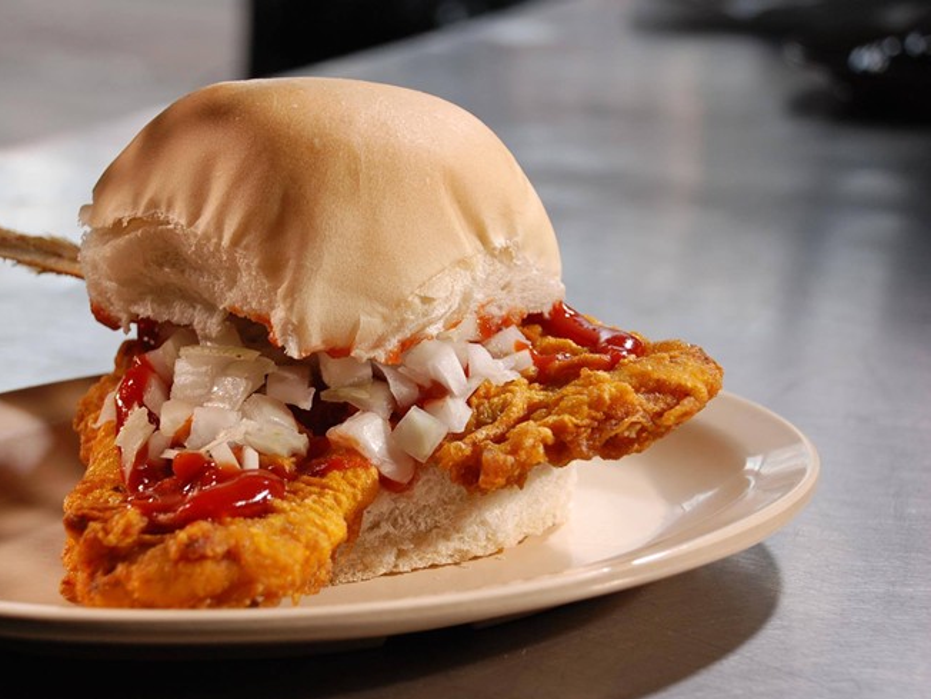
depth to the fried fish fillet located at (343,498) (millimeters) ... 426
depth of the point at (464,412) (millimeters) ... 450
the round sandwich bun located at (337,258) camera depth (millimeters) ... 436
